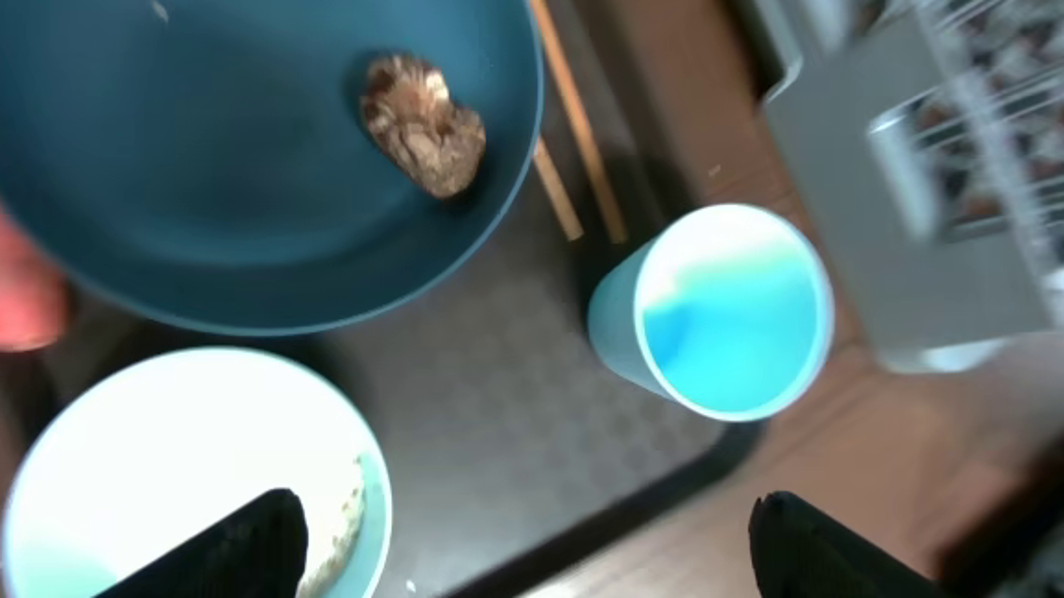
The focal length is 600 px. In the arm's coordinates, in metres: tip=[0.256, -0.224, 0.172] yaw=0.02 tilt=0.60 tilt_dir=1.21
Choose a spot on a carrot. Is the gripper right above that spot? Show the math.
Carrot: pixel (10, 292)
Where the gripper would land: (432, 423)
Gap right in the picture ≈ -0.150 m
Gap up in the picture ≈ 0.049 m
Picture right, in the arm's axes = (cos(yaw), sin(yaw)) = (cos(0.02), sin(0.02)) = (1.000, 0.020)
Picture up, in the arm's axes = (-sin(yaw), cos(yaw)) = (-0.020, 1.000)
Move = gap right × picture right + gap up × picture up = -0.150 × (1.000, 0.020) + 0.049 × (-0.020, 1.000) = (-0.151, 0.046) m
Target = tip + move = (0.256, -0.224) + (-0.151, 0.046) = (0.105, -0.178) m
Length of the move = √((-0.151)² + 0.046²) = 0.158 m
Lined up (within 0.02 m)? 0.158 ≥ 0.02, so no
